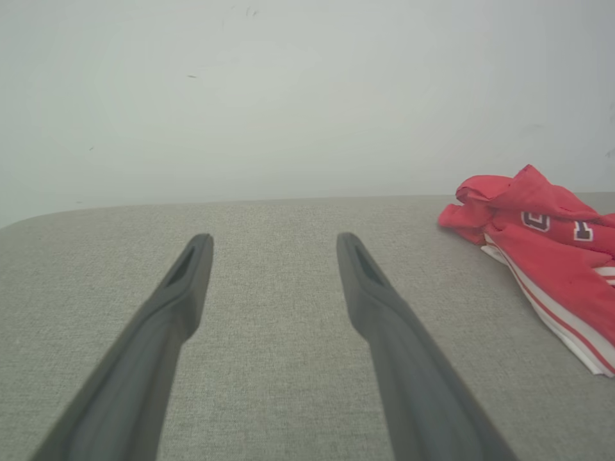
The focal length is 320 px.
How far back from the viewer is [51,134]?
0.55m

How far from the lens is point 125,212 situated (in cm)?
43.3

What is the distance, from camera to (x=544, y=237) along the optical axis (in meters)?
0.30

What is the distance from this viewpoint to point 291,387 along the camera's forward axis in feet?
0.71

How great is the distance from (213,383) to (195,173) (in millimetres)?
481

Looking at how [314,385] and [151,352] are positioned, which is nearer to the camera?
[151,352]

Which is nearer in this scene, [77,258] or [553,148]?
[77,258]

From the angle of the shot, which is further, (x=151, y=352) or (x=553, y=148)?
(x=553, y=148)

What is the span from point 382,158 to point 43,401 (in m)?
0.61

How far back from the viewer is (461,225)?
36.1 cm

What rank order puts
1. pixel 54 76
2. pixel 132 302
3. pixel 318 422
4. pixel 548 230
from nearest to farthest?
pixel 318 422
pixel 132 302
pixel 548 230
pixel 54 76

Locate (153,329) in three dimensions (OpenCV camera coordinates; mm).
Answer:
(-35, 22, 69)

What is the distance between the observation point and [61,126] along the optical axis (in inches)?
21.26

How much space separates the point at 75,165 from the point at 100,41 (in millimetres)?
242

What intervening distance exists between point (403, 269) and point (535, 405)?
14.4 centimetres

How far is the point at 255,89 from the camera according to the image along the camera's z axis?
54.4 cm

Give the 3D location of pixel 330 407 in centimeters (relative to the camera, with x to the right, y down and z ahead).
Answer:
(1.5, 11.5, 20.7)

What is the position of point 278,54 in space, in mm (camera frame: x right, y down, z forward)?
(-49, -298, 517)

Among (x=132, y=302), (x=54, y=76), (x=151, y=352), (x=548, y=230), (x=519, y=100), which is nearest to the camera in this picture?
(x=151, y=352)

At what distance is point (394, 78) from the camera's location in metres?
0.56

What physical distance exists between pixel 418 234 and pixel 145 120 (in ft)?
1.66

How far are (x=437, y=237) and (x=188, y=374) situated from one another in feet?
0.97

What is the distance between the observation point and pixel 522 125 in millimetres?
629
